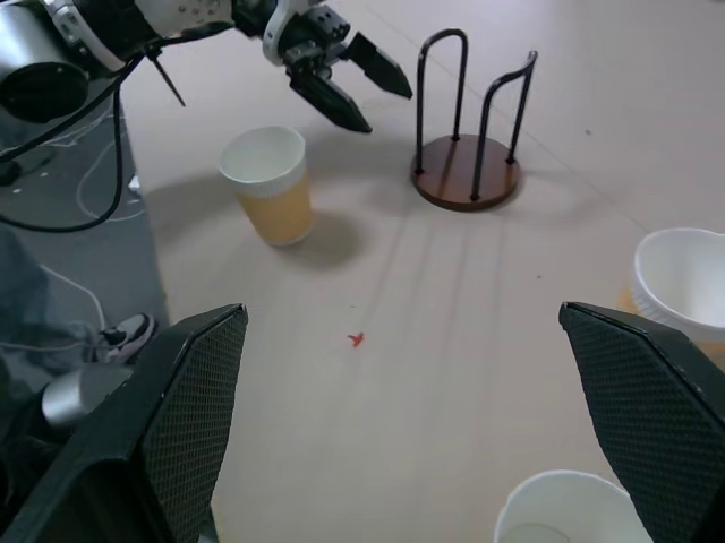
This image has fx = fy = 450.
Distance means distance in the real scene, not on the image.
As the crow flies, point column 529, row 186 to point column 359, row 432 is 10.8 in.
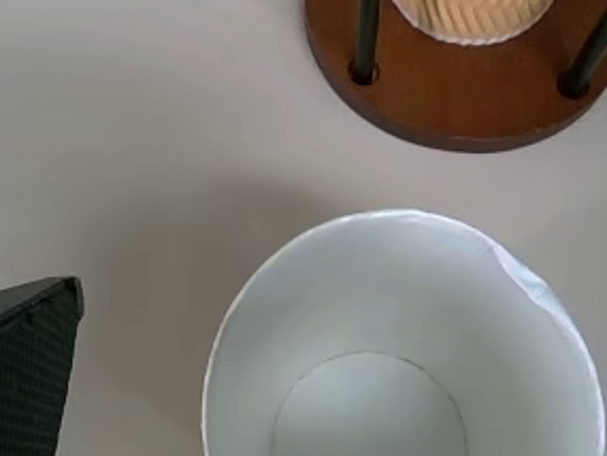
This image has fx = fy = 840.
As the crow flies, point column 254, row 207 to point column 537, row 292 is 4.5 in.
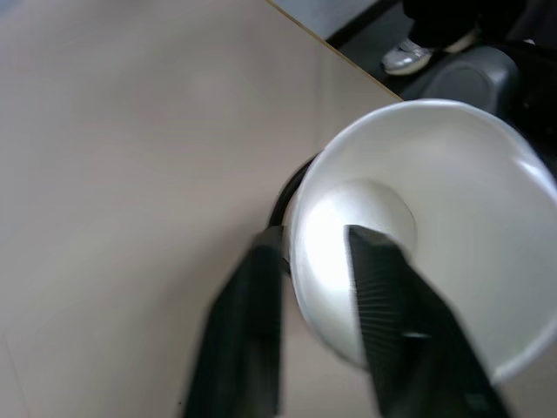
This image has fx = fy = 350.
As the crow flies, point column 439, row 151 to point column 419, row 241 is 2.5 in.
